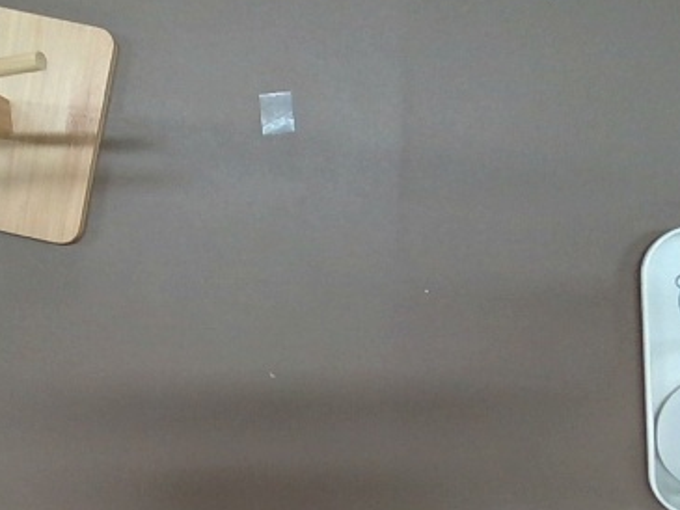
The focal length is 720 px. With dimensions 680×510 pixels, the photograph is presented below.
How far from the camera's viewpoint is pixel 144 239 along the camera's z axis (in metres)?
0.531

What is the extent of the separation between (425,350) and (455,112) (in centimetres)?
17.7

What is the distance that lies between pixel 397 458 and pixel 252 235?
20.2 centimetres

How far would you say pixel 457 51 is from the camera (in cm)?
54.7

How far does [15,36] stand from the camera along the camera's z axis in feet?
1.697

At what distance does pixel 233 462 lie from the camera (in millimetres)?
538

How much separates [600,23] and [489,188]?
0.142 metres

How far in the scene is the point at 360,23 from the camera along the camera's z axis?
21.32 inches

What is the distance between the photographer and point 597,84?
0.555 metres

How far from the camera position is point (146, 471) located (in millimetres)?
533

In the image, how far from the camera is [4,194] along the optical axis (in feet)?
1.694

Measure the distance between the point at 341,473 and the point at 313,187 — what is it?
21.8 cm

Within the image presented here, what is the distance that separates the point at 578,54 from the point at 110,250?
0.371 m

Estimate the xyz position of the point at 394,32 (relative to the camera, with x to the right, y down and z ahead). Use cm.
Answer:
(3.8, -16.1, 54.3)

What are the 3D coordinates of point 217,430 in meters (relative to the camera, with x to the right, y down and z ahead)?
(-0.094, 0.134, 0.537)

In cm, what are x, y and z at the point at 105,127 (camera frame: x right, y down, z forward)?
(-17.4, -9.5, 52.8)

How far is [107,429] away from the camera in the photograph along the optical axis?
531mm

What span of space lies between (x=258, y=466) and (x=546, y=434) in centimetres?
22.1
